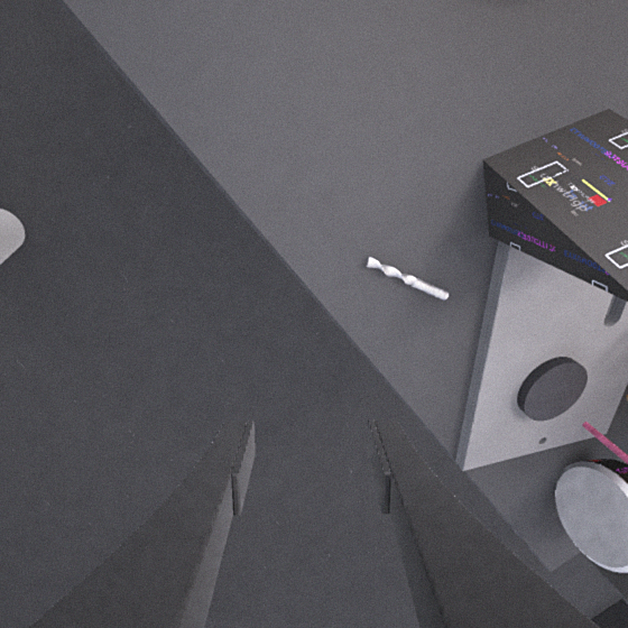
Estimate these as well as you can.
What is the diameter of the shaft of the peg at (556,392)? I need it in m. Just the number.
0.05

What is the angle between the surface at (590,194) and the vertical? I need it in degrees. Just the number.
24

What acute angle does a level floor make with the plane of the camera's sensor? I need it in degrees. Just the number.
32

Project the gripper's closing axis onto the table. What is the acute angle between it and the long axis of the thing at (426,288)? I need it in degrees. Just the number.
28

